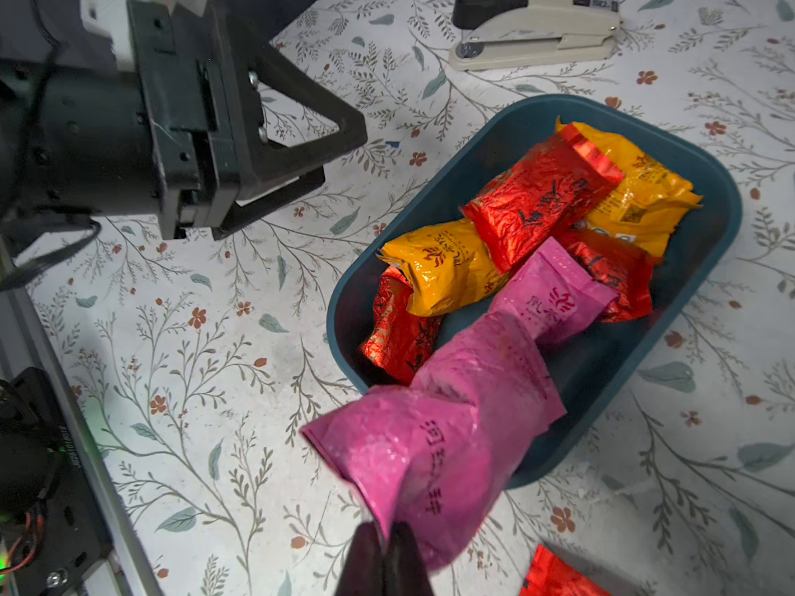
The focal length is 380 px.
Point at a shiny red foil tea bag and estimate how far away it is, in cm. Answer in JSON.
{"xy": [536, 199], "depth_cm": 24.6}
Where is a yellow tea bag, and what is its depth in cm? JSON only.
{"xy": [439, 254], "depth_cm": 24.4}
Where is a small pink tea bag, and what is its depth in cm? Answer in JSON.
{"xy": [555, 296], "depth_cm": 22.5}
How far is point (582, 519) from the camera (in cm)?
23.3
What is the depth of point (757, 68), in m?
0.322
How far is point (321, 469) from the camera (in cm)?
27.6
